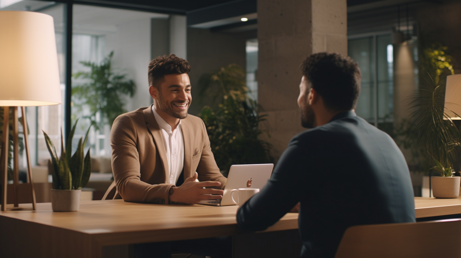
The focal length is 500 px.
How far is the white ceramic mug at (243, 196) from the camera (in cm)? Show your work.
Endpoints: (230, 192), (259, 190)
Physical size ~ 11.2 cm
Apparent size = sqrt((259 - 230)**2 + (192 - 190)**2) = 29 px
Distance from the camera = focal length * physical size / apparent size = 500 * 11.2 / 29 = 193.1 cm
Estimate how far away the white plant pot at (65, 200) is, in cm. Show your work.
Endpoints: (51, 200), (79, 200)
Physical size ~ 10.8 cm
Apparent size = 79 - 51 = 28 px
Distance from the camera = focal length * physical size / apparent size = 500 * 10.8 / 28 = 192.9 cm
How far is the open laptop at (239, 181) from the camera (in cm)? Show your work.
Endpoints: (203, 204), (271, 163)
Physical size ~ 34.0 cm
Apparent size = sqrt((271 - 203)**2 + (204 - 163)**2) = 79 px
Distance from the camera = focal length * physical size / apparent size = 500 * 34.0 / 79 = 215.2 cm
